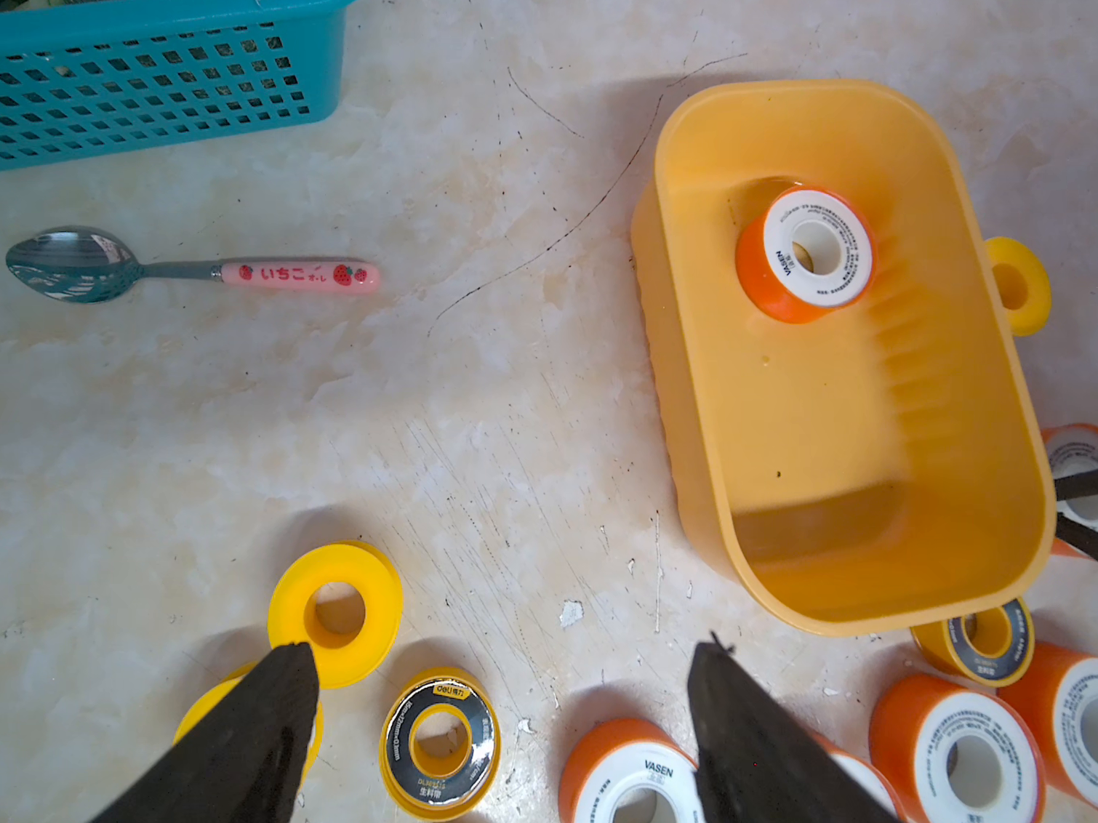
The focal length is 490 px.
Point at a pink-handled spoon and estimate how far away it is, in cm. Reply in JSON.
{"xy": [75, 263], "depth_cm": 23.8}
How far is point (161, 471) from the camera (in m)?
0.242
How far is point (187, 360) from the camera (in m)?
0.252
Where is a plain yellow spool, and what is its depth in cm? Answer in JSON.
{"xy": [351, 563], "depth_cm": 22.1}
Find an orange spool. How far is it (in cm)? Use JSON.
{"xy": [952, 748], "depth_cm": 24.0}
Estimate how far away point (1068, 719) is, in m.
0.245
